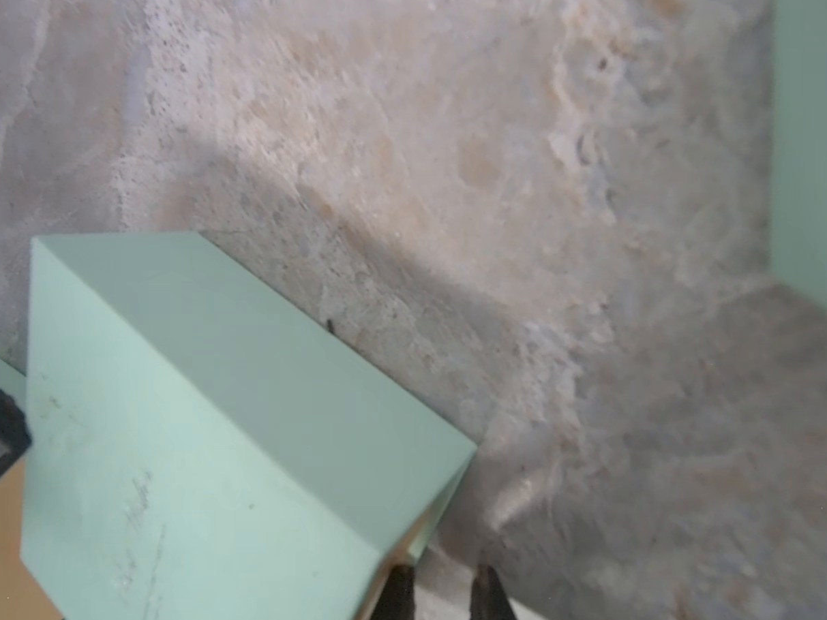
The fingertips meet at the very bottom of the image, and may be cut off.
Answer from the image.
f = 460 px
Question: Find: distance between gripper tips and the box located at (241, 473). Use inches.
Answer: ~1.9 inches.

